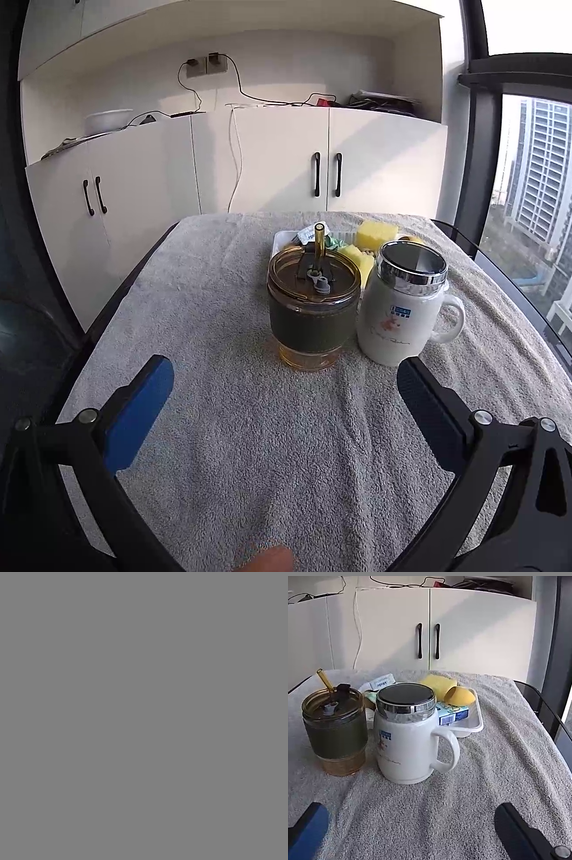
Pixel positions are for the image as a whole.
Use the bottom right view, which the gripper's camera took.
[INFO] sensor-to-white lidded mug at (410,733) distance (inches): 10.4
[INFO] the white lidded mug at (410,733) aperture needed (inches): 3.4
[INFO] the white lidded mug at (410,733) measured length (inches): 5.3
